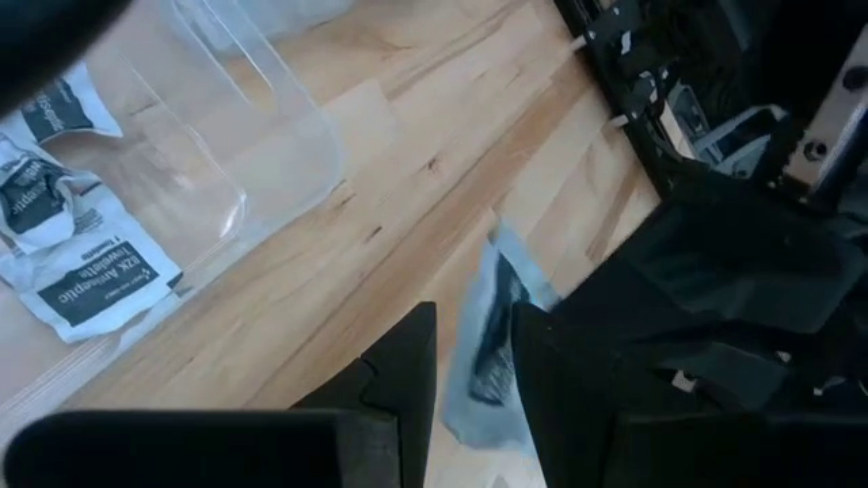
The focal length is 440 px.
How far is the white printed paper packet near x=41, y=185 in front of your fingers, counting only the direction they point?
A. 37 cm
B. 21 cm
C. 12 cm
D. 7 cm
D
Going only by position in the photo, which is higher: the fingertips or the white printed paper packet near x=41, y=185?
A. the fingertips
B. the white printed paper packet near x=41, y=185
B
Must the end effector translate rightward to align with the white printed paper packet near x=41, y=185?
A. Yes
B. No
B
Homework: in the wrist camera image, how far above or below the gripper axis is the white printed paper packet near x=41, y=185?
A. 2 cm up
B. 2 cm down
A
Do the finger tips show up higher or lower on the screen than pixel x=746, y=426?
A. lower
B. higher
B
